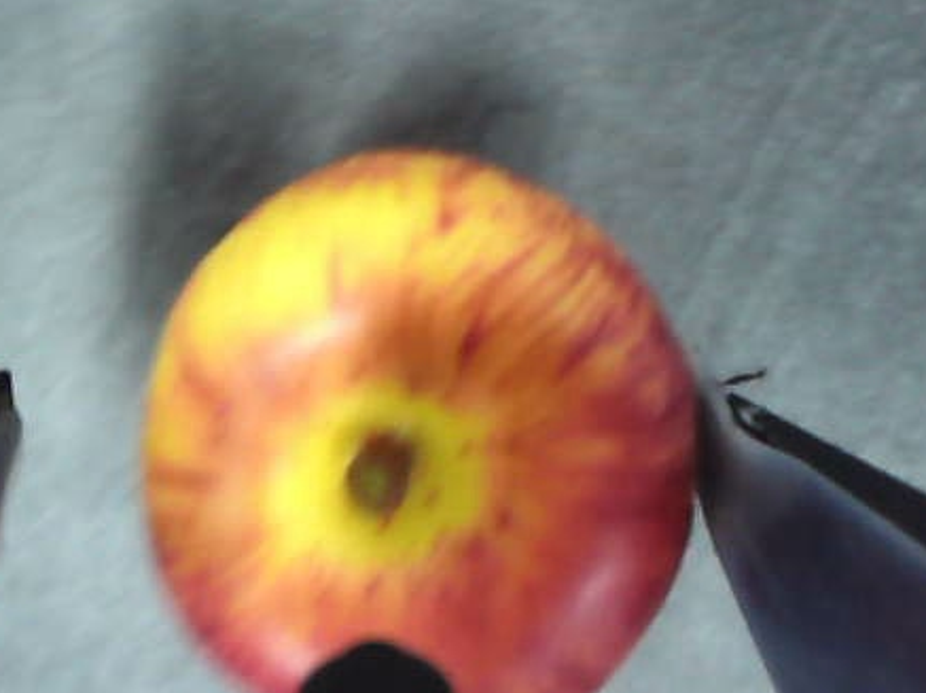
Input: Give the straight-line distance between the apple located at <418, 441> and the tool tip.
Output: 2.7 centimeters
